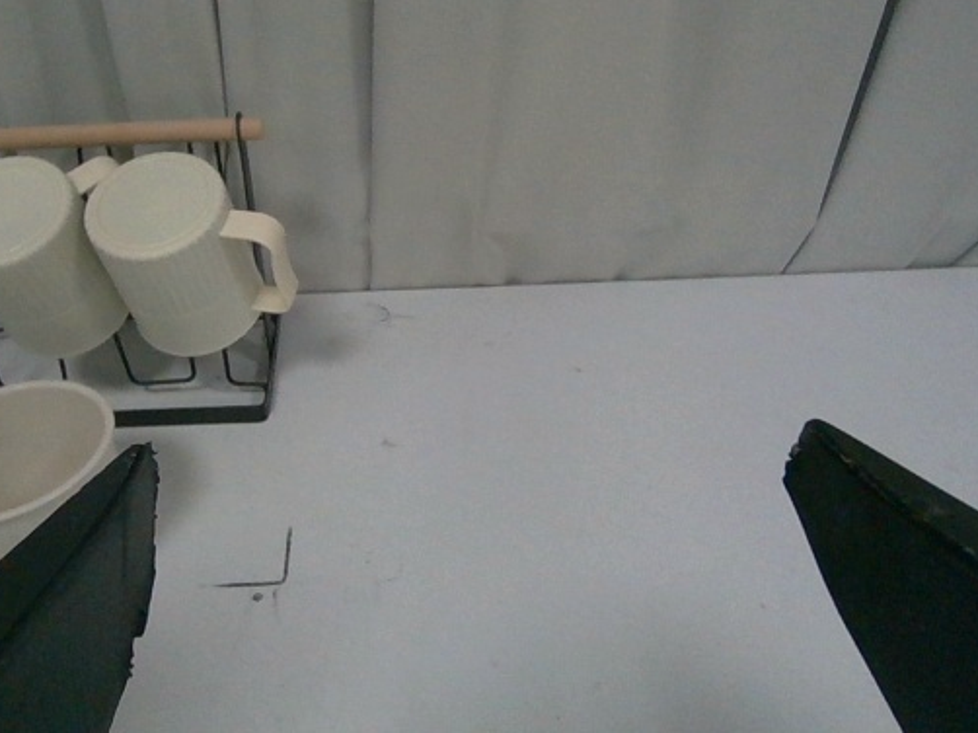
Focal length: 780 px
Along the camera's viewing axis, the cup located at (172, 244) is 0.394 m out.
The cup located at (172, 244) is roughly 0.082 m across.
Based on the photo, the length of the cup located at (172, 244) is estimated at 0.118 m.
